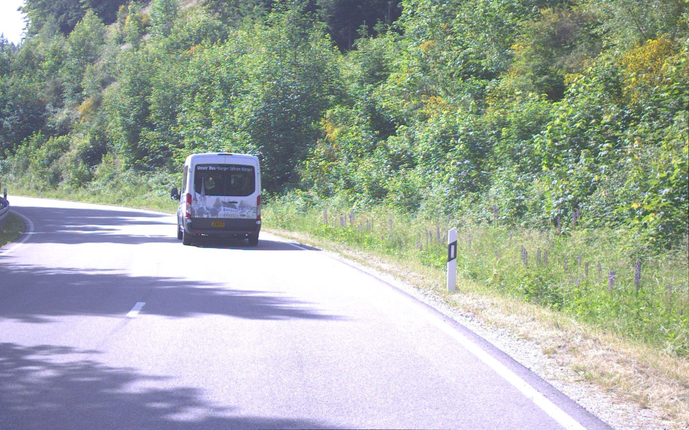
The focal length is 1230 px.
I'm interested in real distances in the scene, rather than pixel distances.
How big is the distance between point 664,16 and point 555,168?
1242 centimetres

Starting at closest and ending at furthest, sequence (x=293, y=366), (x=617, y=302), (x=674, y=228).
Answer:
1. (x=293, y=366)
2. (x=617, y=302)
3. (x=674, y=228)

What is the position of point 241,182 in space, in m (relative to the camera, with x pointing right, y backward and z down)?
(-2.56, -31.27, -0.72)

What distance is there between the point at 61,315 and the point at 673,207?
10636 mm

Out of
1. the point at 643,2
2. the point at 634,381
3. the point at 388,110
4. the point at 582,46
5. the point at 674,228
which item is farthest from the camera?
the point at 388,110

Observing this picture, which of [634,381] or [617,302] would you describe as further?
[617,302]

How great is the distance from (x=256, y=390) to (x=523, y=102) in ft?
86.9

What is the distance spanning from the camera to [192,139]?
262 ft

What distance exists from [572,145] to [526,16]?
1132 centimetres

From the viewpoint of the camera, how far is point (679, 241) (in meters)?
20.4

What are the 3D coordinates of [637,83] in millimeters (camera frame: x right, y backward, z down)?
(7363, -30634, -3150)

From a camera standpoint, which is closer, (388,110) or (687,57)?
(687,57)

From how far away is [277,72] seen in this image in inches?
2367

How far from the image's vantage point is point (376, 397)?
9284 mm

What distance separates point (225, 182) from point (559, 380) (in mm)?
21610

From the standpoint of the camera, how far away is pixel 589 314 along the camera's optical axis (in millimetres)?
16296

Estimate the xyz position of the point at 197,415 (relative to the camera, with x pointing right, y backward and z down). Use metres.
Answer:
(-1.00, -8.50, 1.41)

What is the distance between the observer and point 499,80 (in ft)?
140

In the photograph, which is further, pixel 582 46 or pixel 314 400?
pixel 582 46

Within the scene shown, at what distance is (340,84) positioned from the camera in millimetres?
62694

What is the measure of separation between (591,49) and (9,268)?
64.8 feet

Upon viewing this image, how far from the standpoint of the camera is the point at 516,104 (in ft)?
134

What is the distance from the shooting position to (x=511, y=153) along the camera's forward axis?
1327 inches
